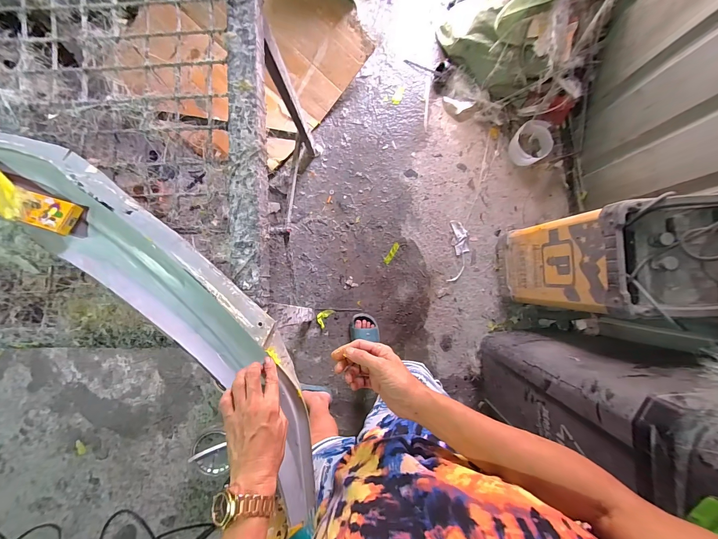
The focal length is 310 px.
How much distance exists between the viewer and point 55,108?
1.725ft

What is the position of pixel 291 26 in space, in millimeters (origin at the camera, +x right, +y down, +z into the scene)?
(-273, -986, 1238)

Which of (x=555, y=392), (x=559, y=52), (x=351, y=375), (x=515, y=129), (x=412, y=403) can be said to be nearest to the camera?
(x=412, y=403)

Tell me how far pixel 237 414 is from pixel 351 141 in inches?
47.00

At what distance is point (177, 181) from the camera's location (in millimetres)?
501

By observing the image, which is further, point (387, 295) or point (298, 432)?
point (387, 295)

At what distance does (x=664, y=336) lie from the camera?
1028 millimetres

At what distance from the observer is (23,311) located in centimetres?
50.5

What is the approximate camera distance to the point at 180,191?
50.1 cm

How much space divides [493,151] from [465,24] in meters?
0.50

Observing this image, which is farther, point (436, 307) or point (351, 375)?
point (436, 307)

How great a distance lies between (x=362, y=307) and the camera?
1302 millimetres

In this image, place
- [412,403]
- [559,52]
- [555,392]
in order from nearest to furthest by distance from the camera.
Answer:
[412,403] → [555,392] → [559,52]

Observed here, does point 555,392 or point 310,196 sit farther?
point 310,196

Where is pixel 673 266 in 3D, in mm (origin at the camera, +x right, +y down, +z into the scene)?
(770, -7, 749)

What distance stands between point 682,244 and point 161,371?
1.74 m

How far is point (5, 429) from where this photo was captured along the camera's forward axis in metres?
1.22

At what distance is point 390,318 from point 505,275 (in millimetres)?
517

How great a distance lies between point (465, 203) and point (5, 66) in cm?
134.9

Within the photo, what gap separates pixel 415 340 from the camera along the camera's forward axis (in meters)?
1.31

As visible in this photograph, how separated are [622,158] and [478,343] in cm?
89.0

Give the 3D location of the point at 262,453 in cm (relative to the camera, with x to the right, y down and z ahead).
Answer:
(-11.9, 22.7, 37.6)

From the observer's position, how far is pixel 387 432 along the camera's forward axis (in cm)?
54.6
